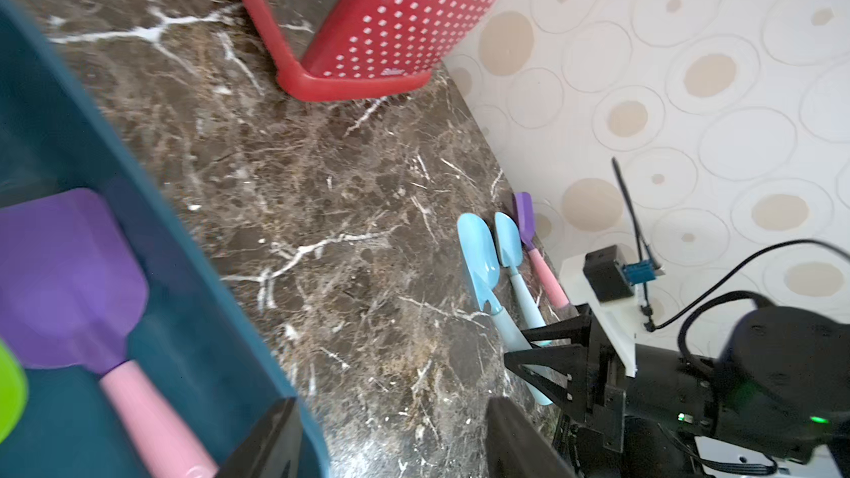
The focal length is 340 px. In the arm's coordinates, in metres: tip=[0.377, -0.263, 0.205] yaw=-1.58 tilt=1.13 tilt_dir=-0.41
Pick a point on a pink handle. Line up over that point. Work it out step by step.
Pink handle: at (182, 468)
Where the gripper would land: (209, 421)
Gap right in the image ≈ -0.016 m
Gap up in the image ≈ -0.021 m
Image right, in the arm's axes = (cos(yaw), sin(yaw)) = (cos(-1.58), sin(-1.58)) = (-0.009, -1.000)
Image up, in the arm's axes = (-sin(yaw), cos(yaw)) = (1.000, -0.009)
Move = gap right × image right + gap up × image up = -0.016 × (-0.009, -1.000) + (-0.021) × (1.000, -0.009) = (-0.021, 0.016) m
Target = tip + move = (0.377, -0.263) + (-0.021, 0.016) = (0.356, -0.247) m
Length of the move = √((-0.021)² + 0.016²) = 0.026 m
Lined up already (within 0.02 m)? 0.026 ≥ 0.02, so no
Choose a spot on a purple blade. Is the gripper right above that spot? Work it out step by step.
Purple blade: at (38, 261)
Where the gripper would land: (209, 421)
Gap right in the image ≈ -0.110 m
Gap up in the image ≈ 0.071 m
Image right, in the arm's axes = (cos(yaw), sin(yaw)) = (cos(-1.58), sin(-1.58)) = (-0.009, -1.000)
Image up, in the arm's axes = (-sin(yaw), cos(yaw)) = (1.000, -0.009)
Move = gap right × image right + gap up × image up = -0.110 × (-0.009, -1.000) + 0.071 × (1.000, -0.009) = (0.072, 0.109) m
Target = tip + move = (0.377, -0.263) + (0.072, 0.109) = (0.449, -0.154) m
Length of the move = √(0.072² + 0.109²) = 0.131 m
Lined up (within 0.02 m)? 0.131 ≥ 0.02, so no
